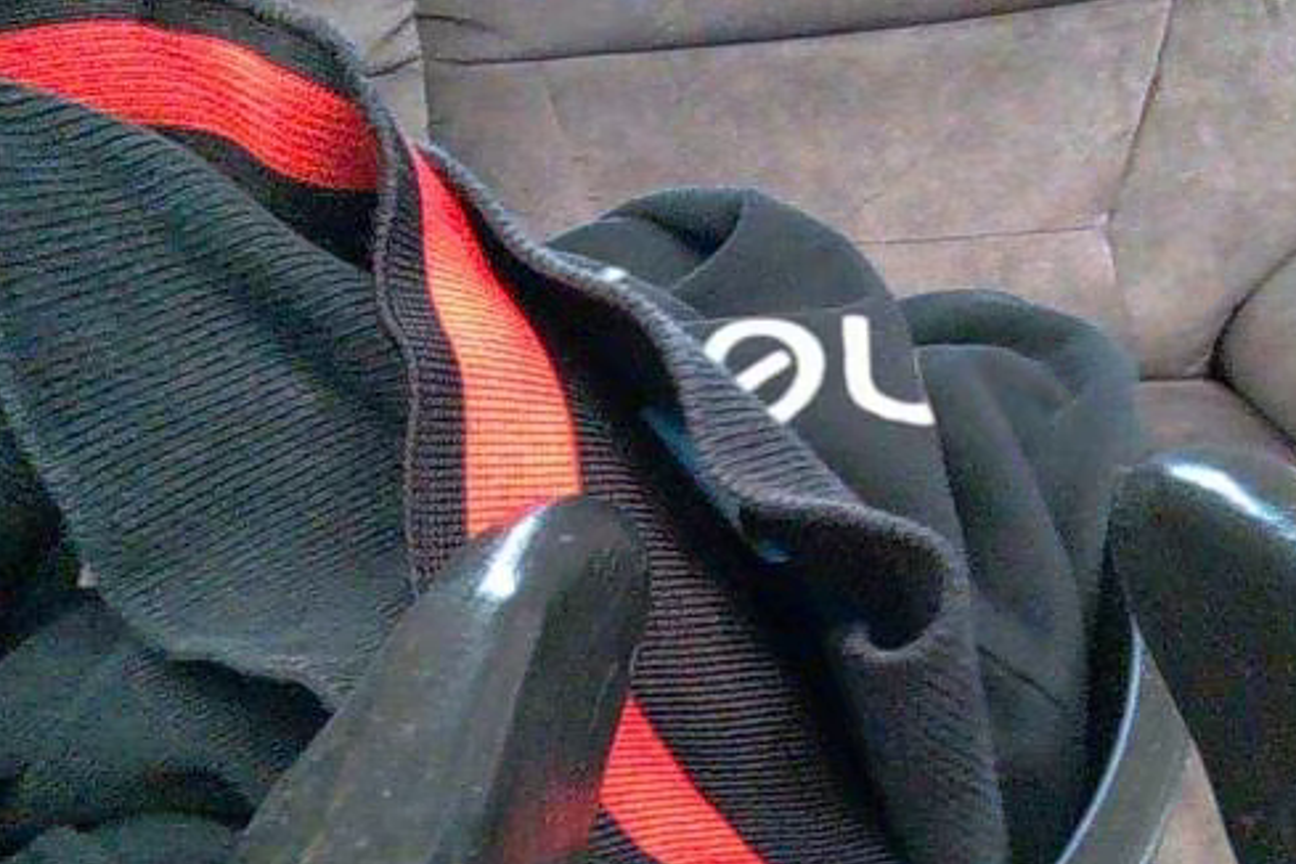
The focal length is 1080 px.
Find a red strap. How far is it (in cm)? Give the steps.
Pixel: (152, 75)
Edges: (159, 126), (191, 33)
Size in pixels = √((191 − 159)² + (126 − 33)²) = 98 px
True size ≈ 1.1 cm
Depth = focal length × true size ÷ size in pixels = 1080 × 1.1 ÷ 98 = 12.1 cm
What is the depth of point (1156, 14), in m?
0.861
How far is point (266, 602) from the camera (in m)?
0.119
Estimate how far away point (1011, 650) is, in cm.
18.0
